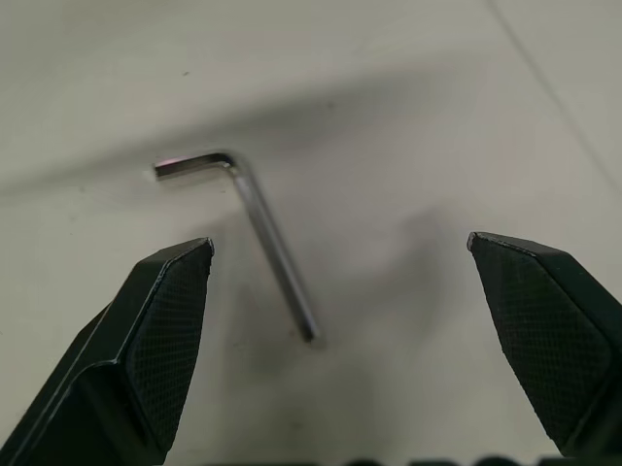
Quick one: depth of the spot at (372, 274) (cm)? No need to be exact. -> 13
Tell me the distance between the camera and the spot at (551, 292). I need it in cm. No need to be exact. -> 7
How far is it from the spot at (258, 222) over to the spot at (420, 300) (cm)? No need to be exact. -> 6
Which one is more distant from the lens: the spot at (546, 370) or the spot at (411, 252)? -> spot at (411, 252)
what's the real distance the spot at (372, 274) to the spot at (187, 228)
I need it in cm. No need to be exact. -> 6
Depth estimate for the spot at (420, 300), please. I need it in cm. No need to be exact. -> 13
